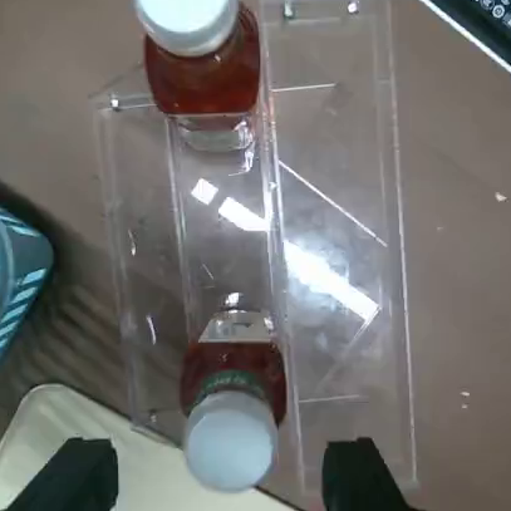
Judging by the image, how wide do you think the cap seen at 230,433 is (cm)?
approx. 3.9 cm

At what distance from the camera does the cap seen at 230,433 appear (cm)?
approx. 20.3 cm

